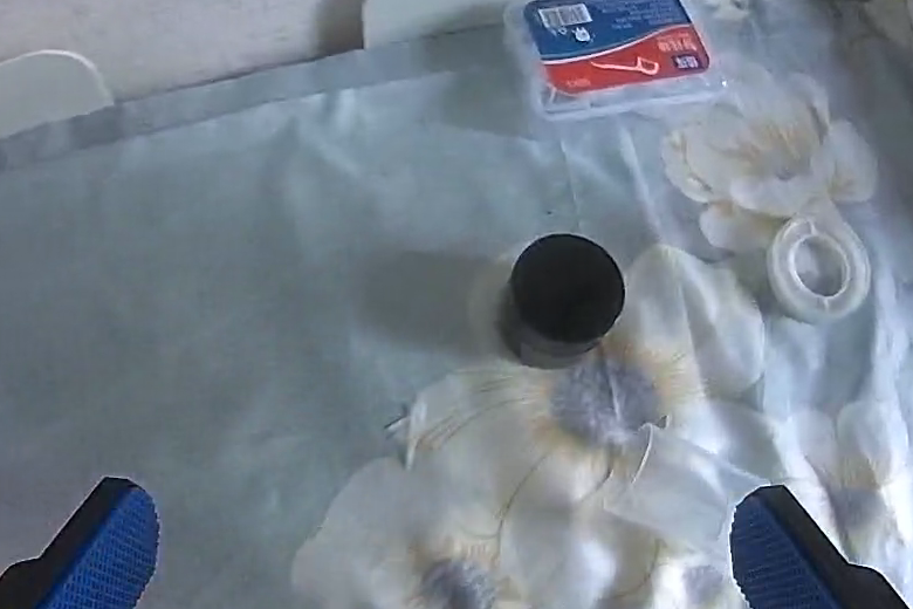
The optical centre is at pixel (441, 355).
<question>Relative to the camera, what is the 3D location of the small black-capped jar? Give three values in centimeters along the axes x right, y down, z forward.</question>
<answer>[3.5, -0.5, 21.3]</answer>
